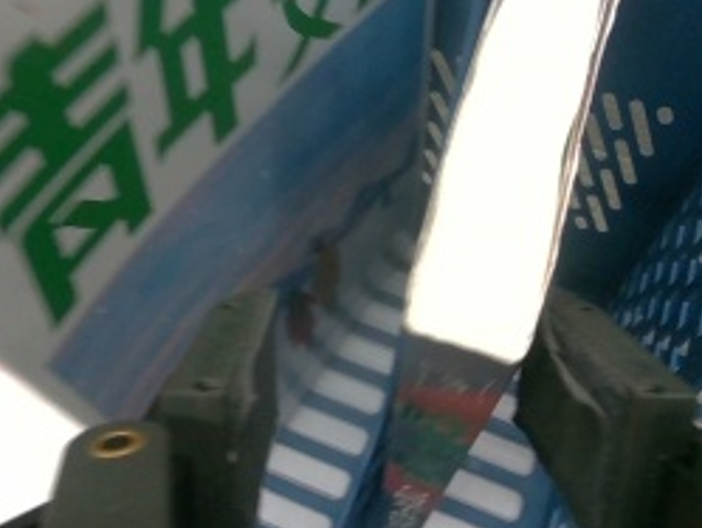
please estimate depth for the thin book at (508, 153) approximately 0.089 m
Tell me which of the spot at pixel (415, 354) and the spot at pixel (238, 196) is more distant from the lens. the spot at pixel (238, 196)
how far between the spot at pixel (317, 74) and the thin book at (508, 153) approximately 0.112 m
